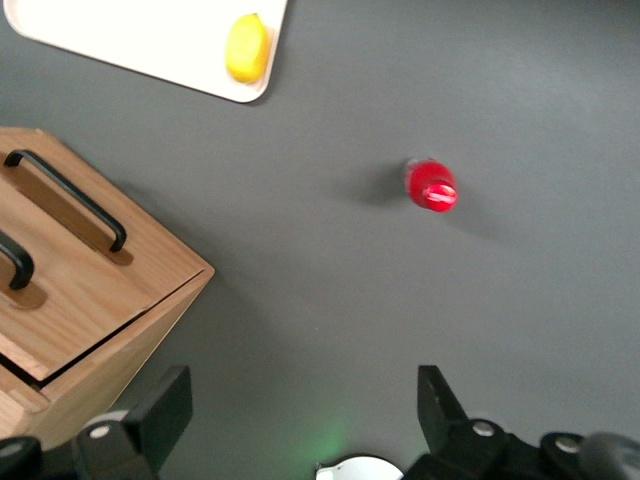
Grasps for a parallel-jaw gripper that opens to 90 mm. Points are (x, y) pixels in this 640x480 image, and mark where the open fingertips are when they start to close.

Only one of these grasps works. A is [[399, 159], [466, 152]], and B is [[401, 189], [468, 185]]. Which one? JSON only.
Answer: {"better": "B", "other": "misses"}

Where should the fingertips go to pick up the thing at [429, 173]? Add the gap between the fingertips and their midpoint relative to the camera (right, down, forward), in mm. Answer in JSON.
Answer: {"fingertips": [[410, 211], [454, 170]], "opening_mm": 57, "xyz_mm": [105, -49, 379]}

